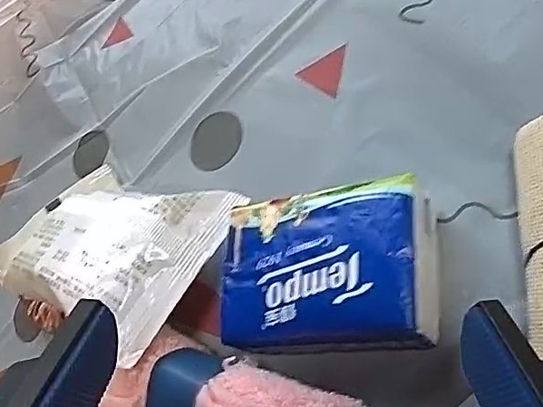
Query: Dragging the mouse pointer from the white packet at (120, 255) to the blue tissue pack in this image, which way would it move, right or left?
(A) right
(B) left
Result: A
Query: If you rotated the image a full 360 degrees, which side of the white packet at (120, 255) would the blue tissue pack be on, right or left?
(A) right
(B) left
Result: A
